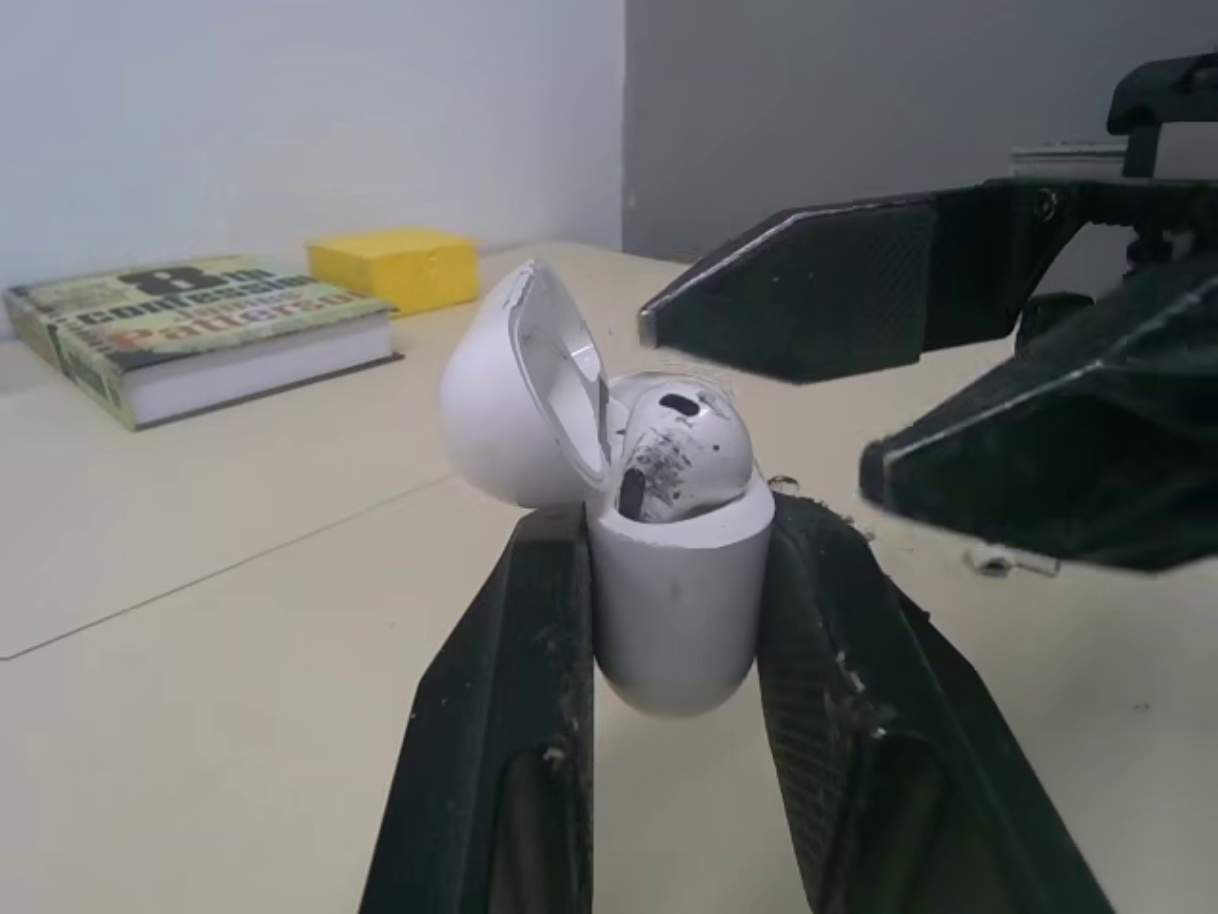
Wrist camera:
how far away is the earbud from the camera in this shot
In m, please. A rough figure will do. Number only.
0.08
